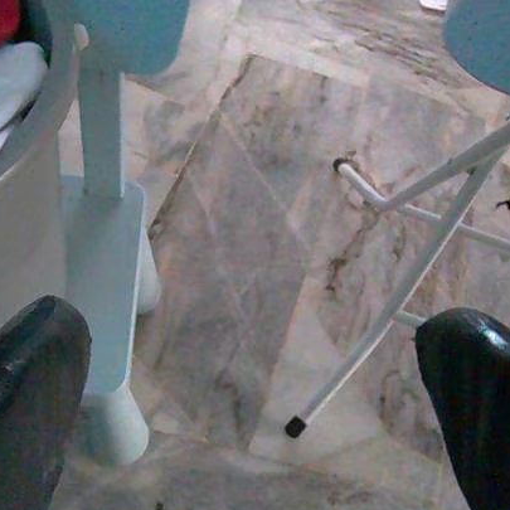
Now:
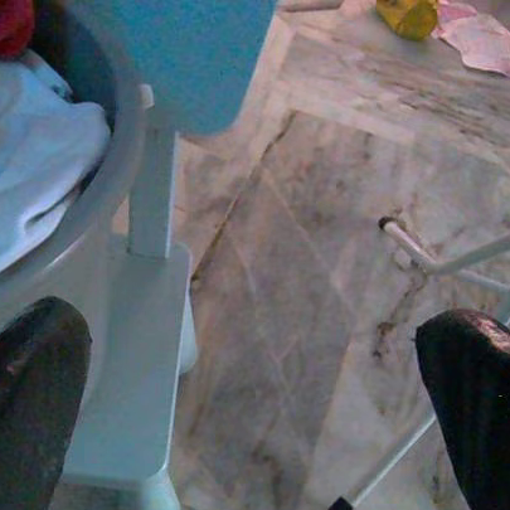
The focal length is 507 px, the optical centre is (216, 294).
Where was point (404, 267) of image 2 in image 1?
[357, 206]
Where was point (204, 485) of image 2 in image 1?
[170, 411]
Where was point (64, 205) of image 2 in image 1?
[7, 131]
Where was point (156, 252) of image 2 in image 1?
[112, 192]
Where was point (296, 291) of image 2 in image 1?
[254, 231]
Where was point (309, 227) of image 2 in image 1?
[266, 170]
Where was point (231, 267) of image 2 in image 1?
[191, 210]
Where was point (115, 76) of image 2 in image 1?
[50, 16]
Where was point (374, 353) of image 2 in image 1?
[328, 287]
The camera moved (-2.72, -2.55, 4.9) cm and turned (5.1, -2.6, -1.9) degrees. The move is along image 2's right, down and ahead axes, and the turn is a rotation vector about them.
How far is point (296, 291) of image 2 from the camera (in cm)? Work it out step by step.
Same point in image 1: (254, 231)
Lens distortion: small
With the camera's turn undone = (254, 231) rotated by (-5.1, 2.6, 1.9) degrees = (278, 278)
Parallax in x = 278 - 296 = -18 px
Pixels from centre = 278 - 216 = 62 px
Depth = (focal length × move right - pixels from centre × move ahead) / parallax = (507 × (-2.72) - 62 × 4.9) / (-18) = (-1379.04 - 303.8) / (-18) = -1682.84 / (-18) = 93.5 cm
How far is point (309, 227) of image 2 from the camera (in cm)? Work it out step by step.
Same point in image 1: (266, 170)
Lens distortion: small
With the camera's turn undone = (266, 170) rotated by (-5.1, 2.6, 1.9) degrees = (292, 218)
Parallax in x = 292 - 309 = -17 px
Pixels from centre = 292 - 216 = 76 px
Depth = (focal length × move right - pixels from centre × move ahead) / parallax = (507 × (-2.72) - 76 × 4.9) / (-17) = (-1379.04 - 372.4) / (-17) = -1751.44 / (-17) = 103.0 cm
